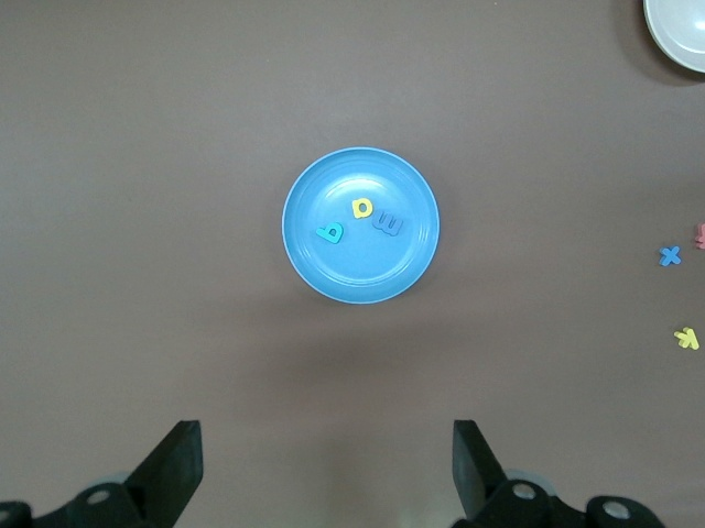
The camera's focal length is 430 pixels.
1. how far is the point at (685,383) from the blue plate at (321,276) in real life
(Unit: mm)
Roughly 539 millimeters.
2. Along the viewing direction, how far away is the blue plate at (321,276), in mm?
Roughly 558 millimeters.
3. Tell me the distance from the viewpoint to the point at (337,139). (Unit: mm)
Roughly 542 millimeters.
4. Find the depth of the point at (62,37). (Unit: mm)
Roughly 519 millimeters.
